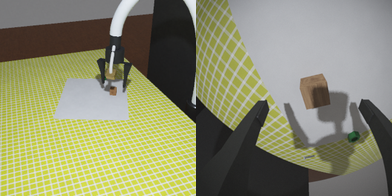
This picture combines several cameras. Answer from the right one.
Estimate how far from the lens the cube at (315, 91) is. [inches] Round it. Answer: 4
dist the cube at (315, 91) to the nut at (353, 135)? [inches] Round it. Answer: 6
I need the actual distance from the spot at (202, 89) to the bolt at (308, 157), not the on-screen one. [inches] Round it. Answer: 13
